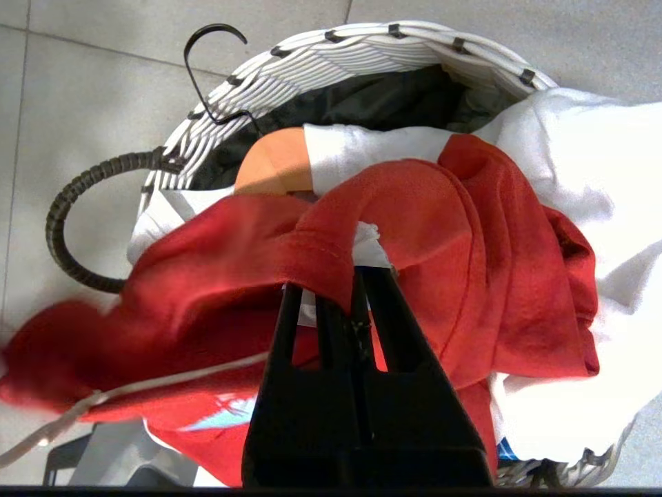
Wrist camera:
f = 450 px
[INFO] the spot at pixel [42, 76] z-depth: 78.6 cm
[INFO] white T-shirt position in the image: [647, 208]
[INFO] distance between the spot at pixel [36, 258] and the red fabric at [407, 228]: 96.0 cm
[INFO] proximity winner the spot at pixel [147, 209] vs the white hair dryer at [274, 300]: not found
